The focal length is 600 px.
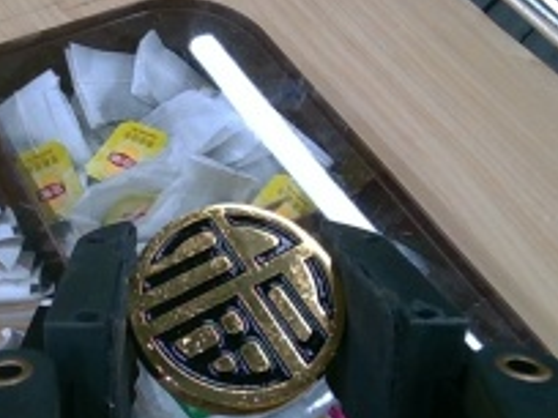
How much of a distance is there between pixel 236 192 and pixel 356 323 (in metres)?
0.159

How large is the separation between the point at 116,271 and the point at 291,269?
0.027 meters

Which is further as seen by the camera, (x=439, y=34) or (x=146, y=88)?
(x=439, y=34)

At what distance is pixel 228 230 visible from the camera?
3.87 inches

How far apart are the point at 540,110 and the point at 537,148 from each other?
0.106 ft

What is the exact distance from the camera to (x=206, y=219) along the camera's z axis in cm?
10.0

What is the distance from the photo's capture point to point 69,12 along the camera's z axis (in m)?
0.344

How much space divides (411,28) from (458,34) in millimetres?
31

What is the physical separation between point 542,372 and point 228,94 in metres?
0.218

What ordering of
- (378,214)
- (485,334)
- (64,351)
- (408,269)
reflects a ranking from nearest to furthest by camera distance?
1. (64,351)
2. (408,269)
3. (485,334)
4. (378,214)

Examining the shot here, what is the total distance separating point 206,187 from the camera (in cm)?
23.8

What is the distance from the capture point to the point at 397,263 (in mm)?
91

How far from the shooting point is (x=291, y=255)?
0.096 meters

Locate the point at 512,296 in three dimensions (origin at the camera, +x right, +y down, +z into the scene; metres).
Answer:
(0.110, 0.042, 0.307)

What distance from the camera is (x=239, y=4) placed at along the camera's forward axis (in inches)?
15.01

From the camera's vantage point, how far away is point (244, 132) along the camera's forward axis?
25.6cm

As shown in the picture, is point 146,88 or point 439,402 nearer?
point 439,402

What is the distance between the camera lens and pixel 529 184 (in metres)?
0.351

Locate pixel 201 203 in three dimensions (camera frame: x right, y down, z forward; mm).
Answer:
(-32, -2, 238)

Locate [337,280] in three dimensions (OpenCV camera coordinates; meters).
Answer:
(0.008, 0.011, 0.093)

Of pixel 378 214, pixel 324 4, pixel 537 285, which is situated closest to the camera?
pixel 378 214

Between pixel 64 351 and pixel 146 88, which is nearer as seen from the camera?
pixel 64 351

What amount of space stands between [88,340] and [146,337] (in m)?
0.018
